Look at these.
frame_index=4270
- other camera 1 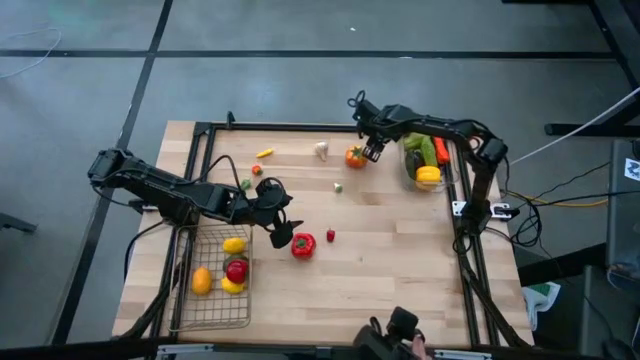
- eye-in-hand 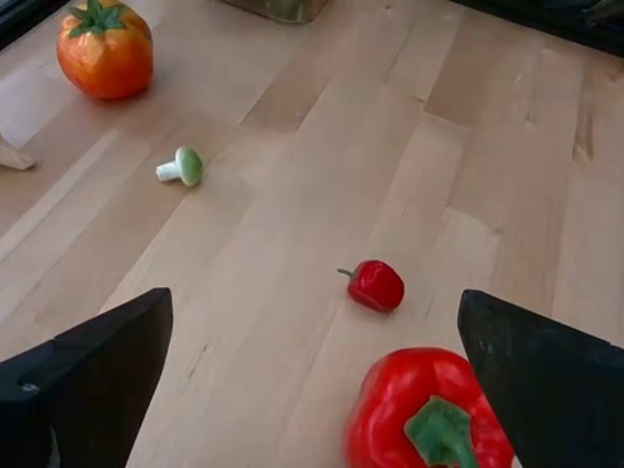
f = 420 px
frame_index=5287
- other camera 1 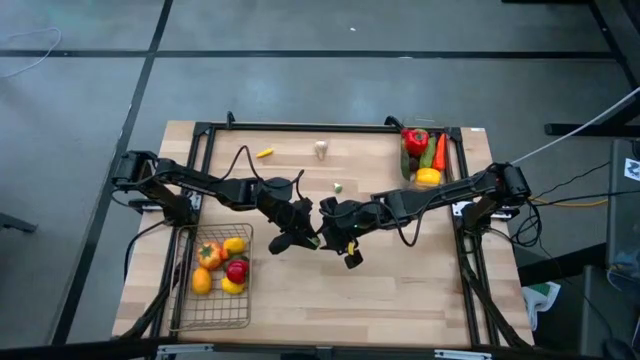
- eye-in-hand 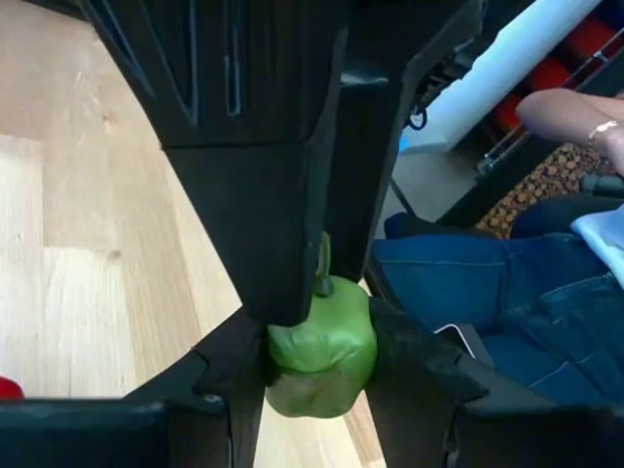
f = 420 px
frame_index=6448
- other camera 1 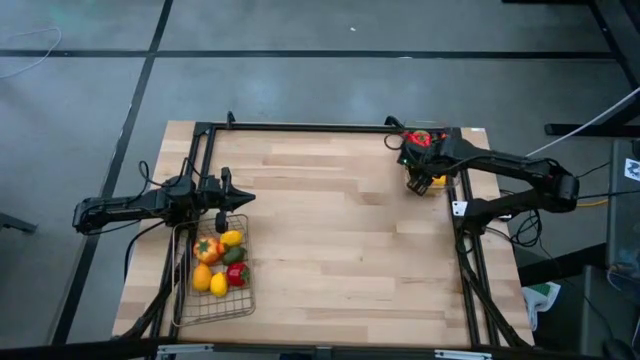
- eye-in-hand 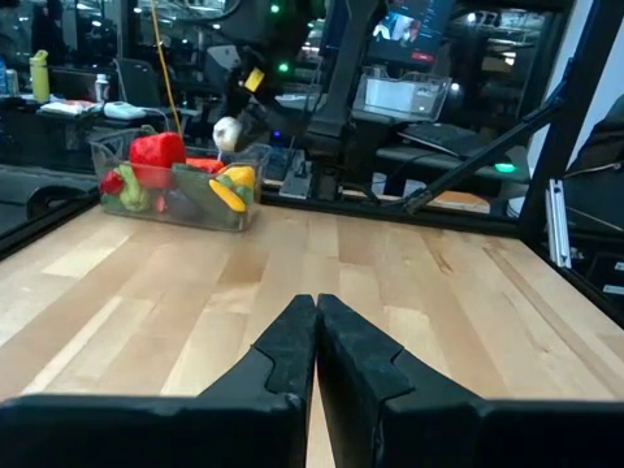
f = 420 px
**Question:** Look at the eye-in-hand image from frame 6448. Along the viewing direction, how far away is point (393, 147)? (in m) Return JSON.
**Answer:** {"estimate_m": 1.099}

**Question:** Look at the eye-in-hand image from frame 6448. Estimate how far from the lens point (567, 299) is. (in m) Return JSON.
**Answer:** {"estimate_m": 0.559}

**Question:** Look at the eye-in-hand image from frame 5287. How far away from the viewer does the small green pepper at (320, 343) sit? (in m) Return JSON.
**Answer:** {"estimate_m": 0.084}

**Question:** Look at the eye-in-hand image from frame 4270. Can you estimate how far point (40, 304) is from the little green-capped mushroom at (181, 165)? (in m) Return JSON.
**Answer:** {"estimate_m": 0.134}

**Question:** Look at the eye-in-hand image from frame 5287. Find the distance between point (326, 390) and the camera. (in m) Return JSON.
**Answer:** {"estimate_m": 0.086}

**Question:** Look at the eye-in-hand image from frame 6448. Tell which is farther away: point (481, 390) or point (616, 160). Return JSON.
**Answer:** {"estimate": "point (616, 160)"}

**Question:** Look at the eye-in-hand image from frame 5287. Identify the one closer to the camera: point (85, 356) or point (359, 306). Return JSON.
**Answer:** {"estimate": "point (359, 306)"}

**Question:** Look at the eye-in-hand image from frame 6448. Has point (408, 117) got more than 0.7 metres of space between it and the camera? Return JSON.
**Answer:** {"estimate": true}

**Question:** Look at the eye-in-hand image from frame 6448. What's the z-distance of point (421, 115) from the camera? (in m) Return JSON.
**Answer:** {"estimate_m": 1.214}

